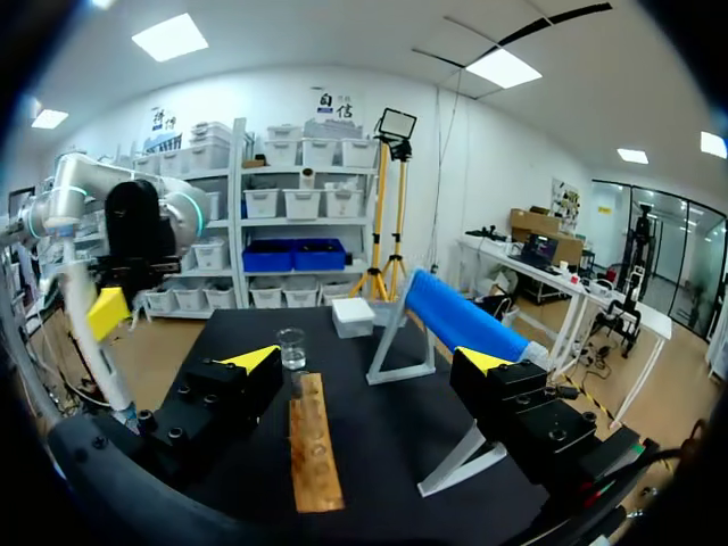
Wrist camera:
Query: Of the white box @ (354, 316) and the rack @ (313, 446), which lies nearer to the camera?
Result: the rack
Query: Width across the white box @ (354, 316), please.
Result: 0.12 metres
